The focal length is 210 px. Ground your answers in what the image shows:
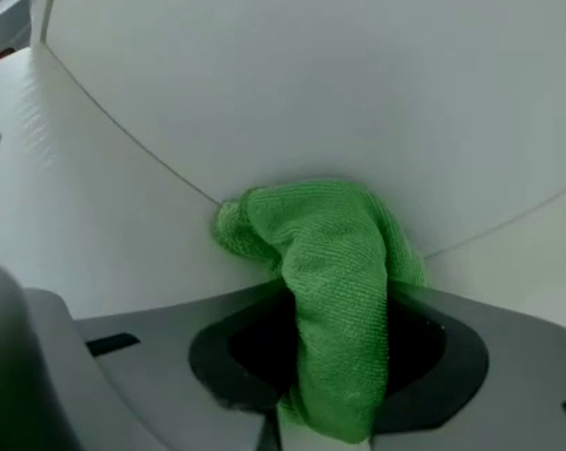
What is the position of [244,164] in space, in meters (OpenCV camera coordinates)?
(-0.017, -0.026, 0.089)

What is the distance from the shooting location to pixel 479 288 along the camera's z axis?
0.286 feet

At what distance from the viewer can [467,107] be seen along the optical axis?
0.157 ft

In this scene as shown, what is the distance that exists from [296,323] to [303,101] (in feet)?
0.295

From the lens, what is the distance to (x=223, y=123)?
7.6 centimetres

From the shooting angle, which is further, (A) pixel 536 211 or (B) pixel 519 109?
(A) pixel 536 211

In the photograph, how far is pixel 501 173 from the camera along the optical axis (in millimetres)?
62

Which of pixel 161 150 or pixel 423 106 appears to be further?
pixel 161 150

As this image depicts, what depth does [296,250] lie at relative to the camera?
83mm

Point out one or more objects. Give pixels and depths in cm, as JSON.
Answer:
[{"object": "bunched green microfibre cloth", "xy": [325, 244], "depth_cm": 8.0}]

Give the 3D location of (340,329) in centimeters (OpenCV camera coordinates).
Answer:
(2.0, 4.1, 7.7)

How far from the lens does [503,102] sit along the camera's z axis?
0.040 metres

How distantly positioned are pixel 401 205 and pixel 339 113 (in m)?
0.056

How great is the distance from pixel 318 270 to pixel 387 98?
0.224 feet

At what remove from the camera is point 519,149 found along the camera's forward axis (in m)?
0.050

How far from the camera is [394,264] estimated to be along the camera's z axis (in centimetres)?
9.1

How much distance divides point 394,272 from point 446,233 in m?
0.045
